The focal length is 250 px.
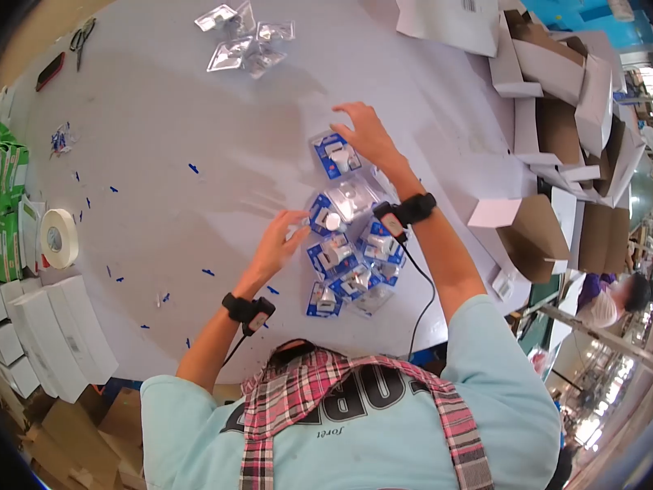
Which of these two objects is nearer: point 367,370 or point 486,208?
point 367,370

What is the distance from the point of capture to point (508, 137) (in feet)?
1.85

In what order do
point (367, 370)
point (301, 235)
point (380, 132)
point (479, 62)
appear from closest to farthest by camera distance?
1. point (367, 370)
2. point (380, 132)
3. point (301, 235)
4. point (479, 62)

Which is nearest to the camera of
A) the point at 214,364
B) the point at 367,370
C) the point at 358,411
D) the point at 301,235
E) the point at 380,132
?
the point at 358,411

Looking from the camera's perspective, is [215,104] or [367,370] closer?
[367,370]

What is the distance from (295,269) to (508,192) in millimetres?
647

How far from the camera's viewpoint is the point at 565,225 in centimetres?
59.7

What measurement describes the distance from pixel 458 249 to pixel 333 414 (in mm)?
272

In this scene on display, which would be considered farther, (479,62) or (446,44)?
(479,62)

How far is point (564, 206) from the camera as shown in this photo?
580 mm

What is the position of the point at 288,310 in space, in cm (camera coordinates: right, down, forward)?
(-8.4, 14.7, 54.7)

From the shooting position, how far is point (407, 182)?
0.35 m

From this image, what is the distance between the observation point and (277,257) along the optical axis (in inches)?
15.36

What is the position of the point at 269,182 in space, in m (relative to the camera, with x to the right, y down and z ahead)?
(-0.116, -0.124, 0.484)

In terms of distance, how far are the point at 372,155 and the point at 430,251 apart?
0.17 meters

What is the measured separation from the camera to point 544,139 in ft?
1.49

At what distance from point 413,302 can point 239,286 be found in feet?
1.34

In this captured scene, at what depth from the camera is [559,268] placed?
1.981 feet

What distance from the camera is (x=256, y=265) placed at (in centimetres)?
38.0

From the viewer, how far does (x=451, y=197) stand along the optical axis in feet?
1.85

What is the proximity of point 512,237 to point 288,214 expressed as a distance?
0.58 metres

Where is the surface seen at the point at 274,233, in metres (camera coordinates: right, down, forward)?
(-0.084, -0.018, 0.403)

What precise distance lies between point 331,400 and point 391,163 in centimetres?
32.5
